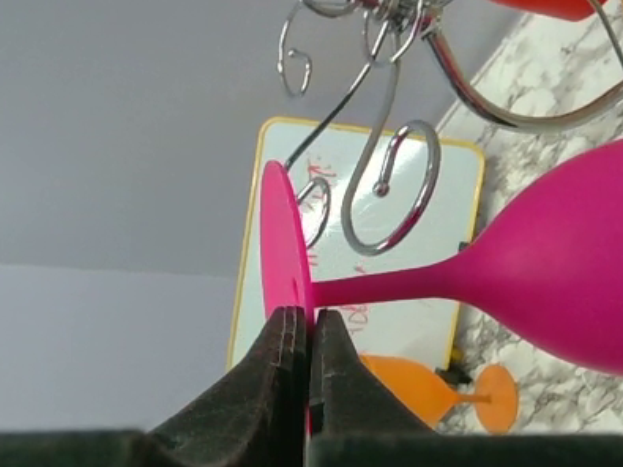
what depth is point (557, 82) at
roughly 25 inches

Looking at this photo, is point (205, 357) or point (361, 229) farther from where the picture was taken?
point (205, 357)

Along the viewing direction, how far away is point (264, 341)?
roughly 5 inches

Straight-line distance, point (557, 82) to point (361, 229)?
roughly 11 inches

